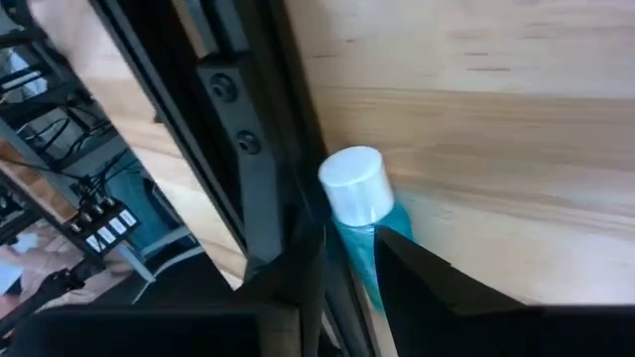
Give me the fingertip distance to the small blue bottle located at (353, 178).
Around 2.0 cm
